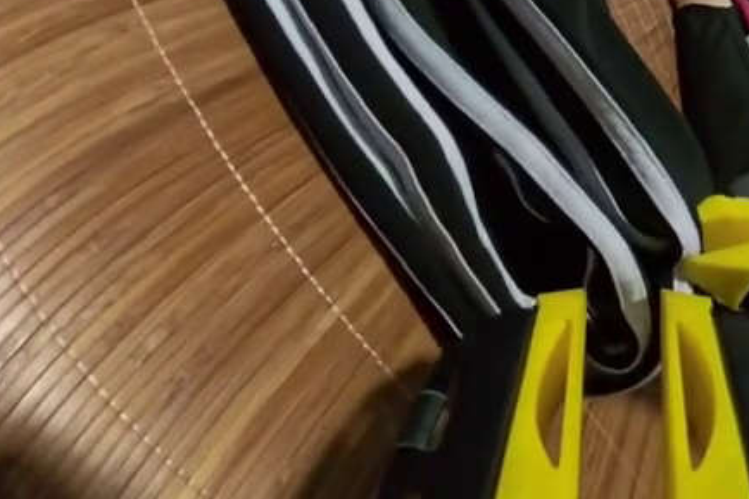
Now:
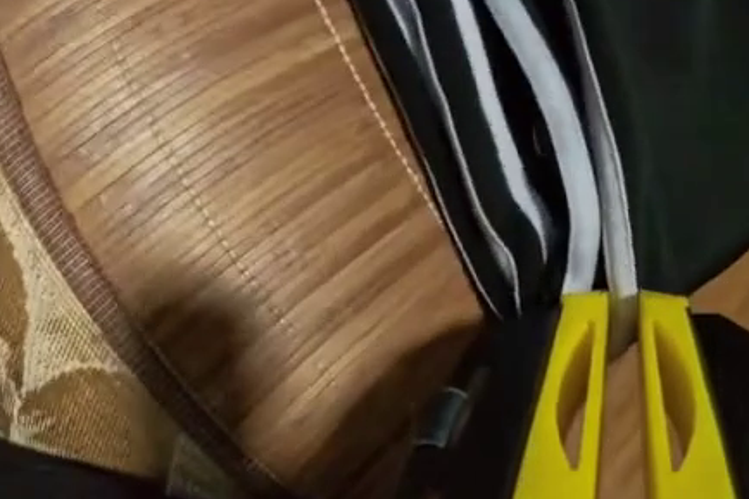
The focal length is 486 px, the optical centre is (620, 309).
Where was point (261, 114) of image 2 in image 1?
[287, 420]
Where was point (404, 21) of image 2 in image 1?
moved
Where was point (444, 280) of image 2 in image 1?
out of view
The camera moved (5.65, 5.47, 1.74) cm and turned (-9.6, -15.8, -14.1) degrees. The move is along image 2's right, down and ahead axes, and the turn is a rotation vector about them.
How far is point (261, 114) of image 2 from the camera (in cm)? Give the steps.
Match in image 1: (287, 420)
Lens distortion: too large to triangulate
Depth ≈ 12.9 cm
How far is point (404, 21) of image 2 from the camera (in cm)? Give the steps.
Match in image 1: it moved, so can't triangulate
Depth ≈ 14.8 cm
